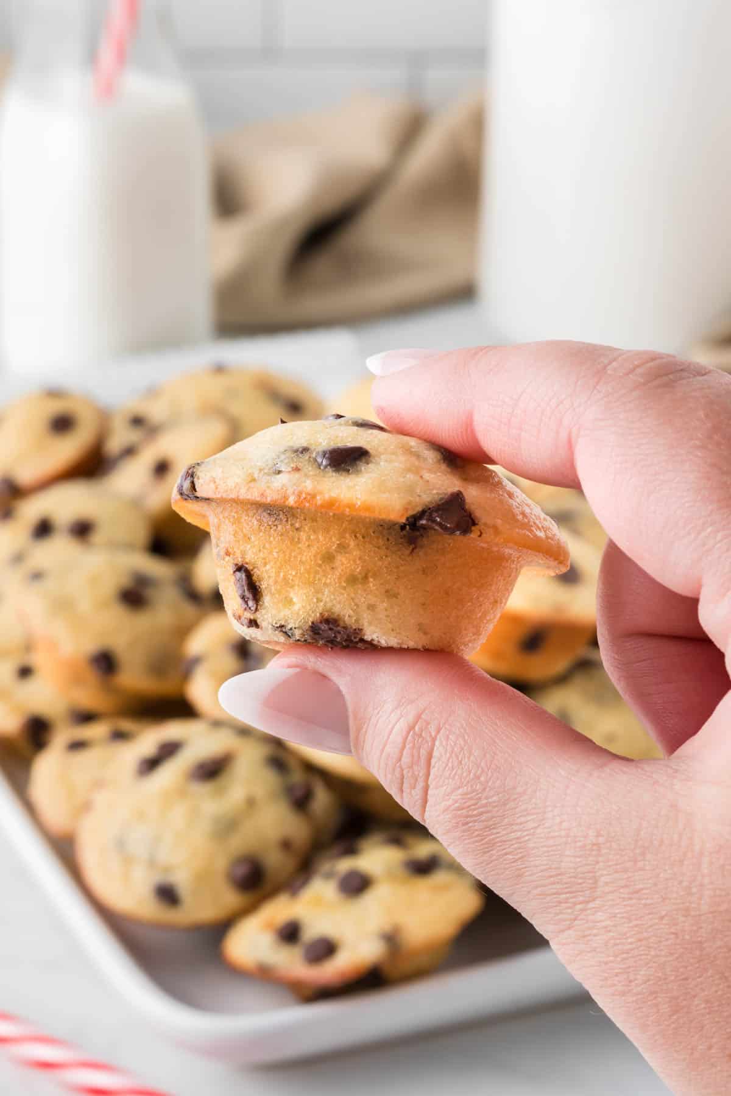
<question>At what distance from the camera does the muffin top at (x=370, y=484) appear? Use centimetres. A rough figure will do. Digits only.</question>
<answer>23</answer>
<question>Give me a length estimate for the mini muffin at (x=364, y=537). Use centimetres. A rough figure will do. Digits only.</question>
<answer>5</answer>
<question>how big is the muffin top at (x=370, y=484) lengthwise
Use centimetres. A rough figure will do. Digits only.</question>
<answer>5</answer>
